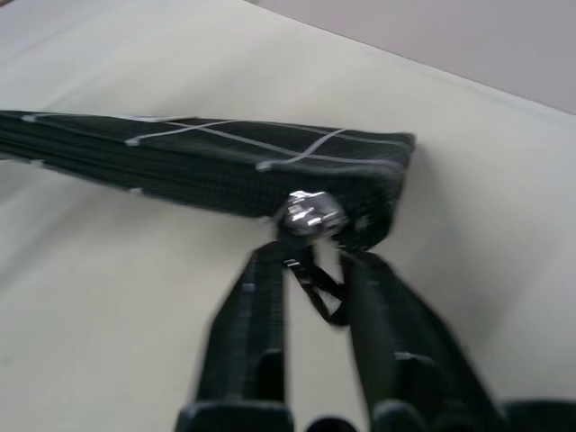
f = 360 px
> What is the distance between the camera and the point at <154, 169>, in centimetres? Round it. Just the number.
11
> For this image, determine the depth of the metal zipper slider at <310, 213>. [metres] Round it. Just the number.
0.09
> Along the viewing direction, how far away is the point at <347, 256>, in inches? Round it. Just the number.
4
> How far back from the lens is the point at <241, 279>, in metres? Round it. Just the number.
0.08
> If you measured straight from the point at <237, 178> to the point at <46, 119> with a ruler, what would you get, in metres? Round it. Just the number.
0.10
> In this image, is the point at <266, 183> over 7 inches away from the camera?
nope
